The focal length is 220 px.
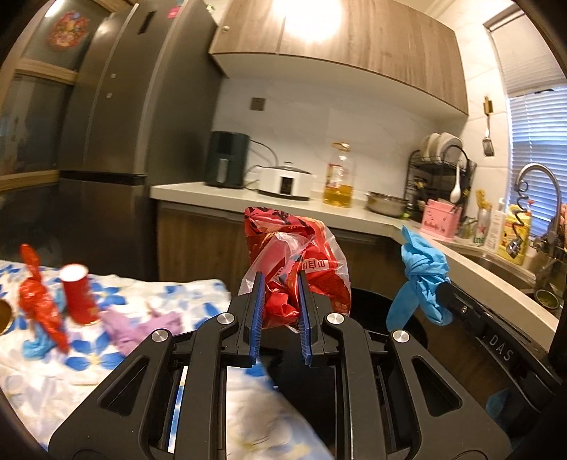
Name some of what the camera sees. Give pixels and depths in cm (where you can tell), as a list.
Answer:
- red wrapper [39,301]
- purple scrap [142,326]: 23.5 cm
- blue-flowered cloth [93,352]
- grey fridge [117,117]: 59.6 cm
- red cup [80,294]
- bag [294,262]: 12.8 cm

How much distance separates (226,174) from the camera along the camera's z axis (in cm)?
104.4

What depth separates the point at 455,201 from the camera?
79.6 centimetres

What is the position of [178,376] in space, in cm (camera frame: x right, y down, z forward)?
(-3.7, 5.4, 5.6)

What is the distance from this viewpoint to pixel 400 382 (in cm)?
4.5

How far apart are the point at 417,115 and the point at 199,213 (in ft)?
4.952

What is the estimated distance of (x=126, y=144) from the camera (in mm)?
623

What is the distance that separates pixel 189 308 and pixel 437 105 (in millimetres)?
1510

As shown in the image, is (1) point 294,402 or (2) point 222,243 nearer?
(1) point 294,402

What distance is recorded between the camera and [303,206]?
0.844m

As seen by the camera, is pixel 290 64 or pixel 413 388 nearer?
pixel 413 388

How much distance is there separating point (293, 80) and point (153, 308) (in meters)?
1.383

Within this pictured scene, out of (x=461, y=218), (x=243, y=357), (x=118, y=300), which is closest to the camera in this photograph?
(x=243, y=357)

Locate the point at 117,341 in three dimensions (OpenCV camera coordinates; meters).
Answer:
(-0.219, 0.156, 0.194)

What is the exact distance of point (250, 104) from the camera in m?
1.220

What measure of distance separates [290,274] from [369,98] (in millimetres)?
1469

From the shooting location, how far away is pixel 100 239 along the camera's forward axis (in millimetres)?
715

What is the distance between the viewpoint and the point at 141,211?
73.1 cm
